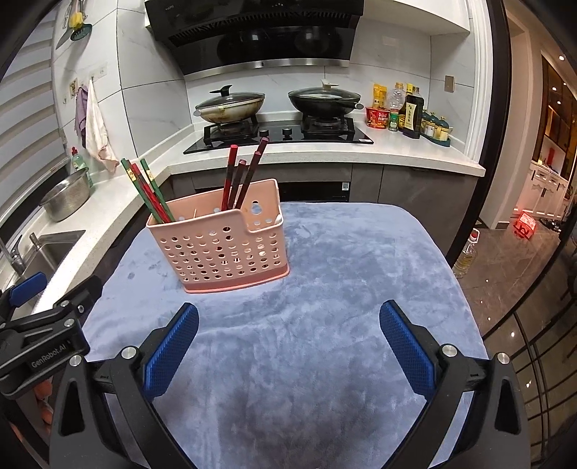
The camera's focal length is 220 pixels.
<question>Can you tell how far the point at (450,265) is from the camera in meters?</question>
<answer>The camera is 1.107 m from the point at (450,265).</answer>
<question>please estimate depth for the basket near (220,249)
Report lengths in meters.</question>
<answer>It's roughly 0.298 m from the lens.</answer>
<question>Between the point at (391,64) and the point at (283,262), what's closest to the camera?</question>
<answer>That would be the point at (283,262).</answer>
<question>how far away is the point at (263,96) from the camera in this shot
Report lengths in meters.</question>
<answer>Maybe 0.840 m.</answer>
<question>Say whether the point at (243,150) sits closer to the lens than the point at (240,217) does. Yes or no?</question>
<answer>no</answer>
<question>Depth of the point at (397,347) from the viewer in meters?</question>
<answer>That's 0.083 m.</answer>
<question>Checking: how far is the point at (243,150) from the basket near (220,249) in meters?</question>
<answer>Somewhere around 0.569 m.</answer>
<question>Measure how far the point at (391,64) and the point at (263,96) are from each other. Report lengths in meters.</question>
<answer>roughly 0.788 m</answer>
